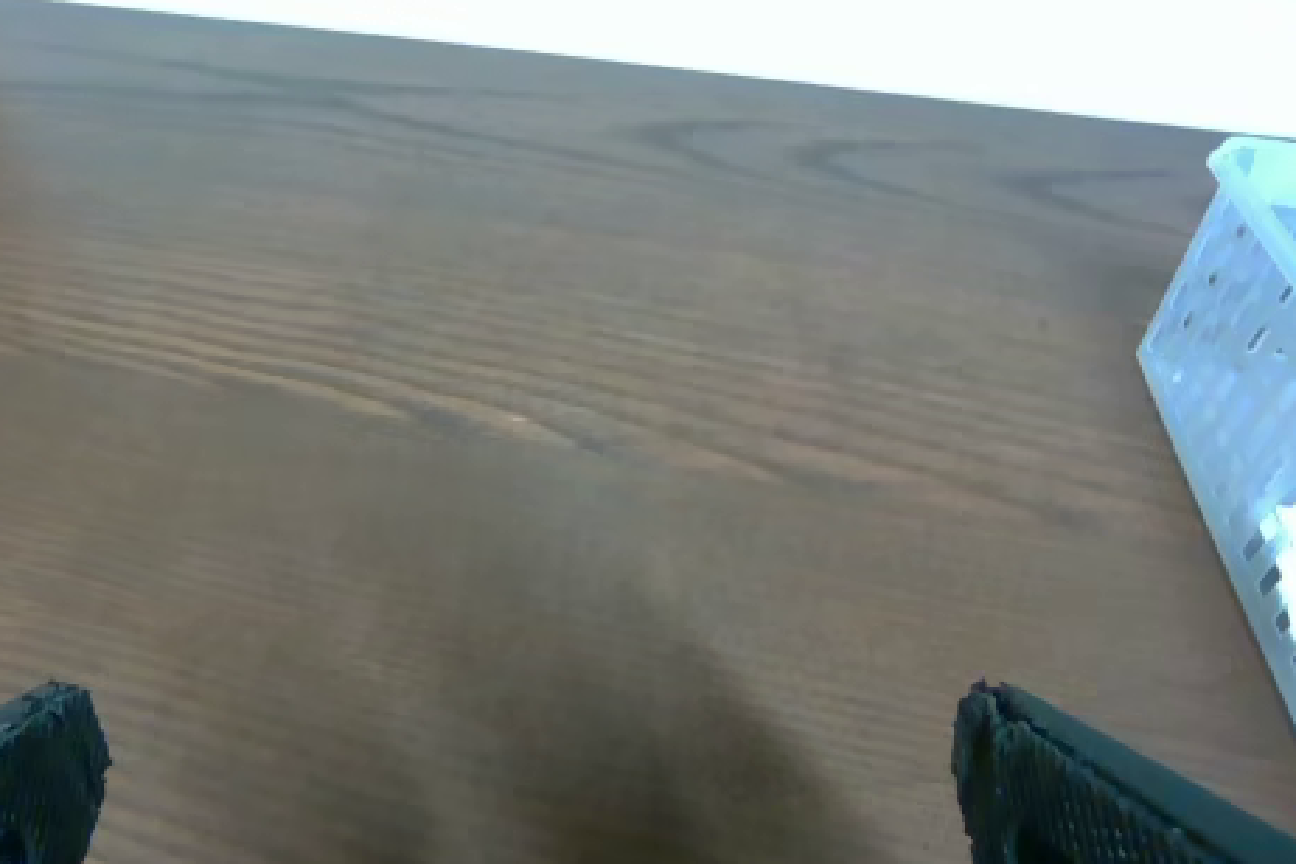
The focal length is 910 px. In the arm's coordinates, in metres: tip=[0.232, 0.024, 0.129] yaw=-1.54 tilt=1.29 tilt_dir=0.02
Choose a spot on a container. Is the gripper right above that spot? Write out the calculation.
Container: at (1277, 343)
Where the gripper would land: below the image
Gap right in the image ≈ 0.236 m
Gap up in the image ≈ 0.173 m
Image right, in the arm's axes = (cos(yaw), sin(yaw)) = (cos(-1.54), sin(-1.54)) = (0.031, -1.000)
Image up, in the arm's axes = (-sin(yaw), cos(yaw)) = (1.000, 0.031)
Move = gap right × image right + gap up × image up = 0.236 × (0.031, -1.000) + 0.173 × (1.000, 0.031) = (0.180, -0.231) m
Target = tip + move = (0.232, 0.024) + (0.180, -0.231) = (0.412, -0.207) m
Distance to move = √(0.180² + (-0.231)²) = 0.293 m
Lined up (within 0.02 m)? 0.293 ≥ 0.02, so no
